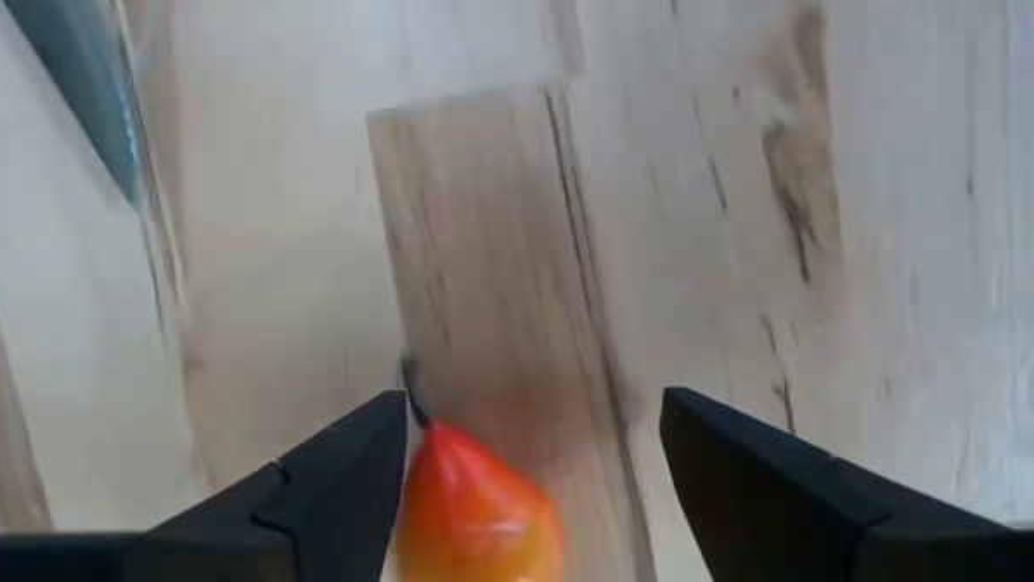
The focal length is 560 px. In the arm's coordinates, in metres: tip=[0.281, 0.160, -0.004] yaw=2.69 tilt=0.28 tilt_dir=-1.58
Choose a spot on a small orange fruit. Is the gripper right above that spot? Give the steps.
Small orange fruit: at (466, 523)
Spot straight below the gripper: (545, 402)
Gap right in the image ≈ -0.012 m
Gap up in the image ≈ -0.017 m
Image right, in the arm's axes = (cos(yaw), sin(yaw)) = (cos(2.69), sin(2.69)) = (-0.900, 0.436)
Image up, in the arm's axes = (-sin(yaw), cos(yaw)) = (-0.436, -0.900)
Move = gap right × image right + gap up × image up = -0.012 × (-0.900, 0.436) + (-0.017) × (-0.436, -0.900) = (0.018, 0.010) m
Goal = tip + move = (0.281, 0.160) + (0.018, 0.010) = (0.299, 0.170) m
Length of the move = √(0.018² + 0.010²) = 0.021 m
Lined up (within 0.02 m)? 0.021 ≥ 0.02, so no
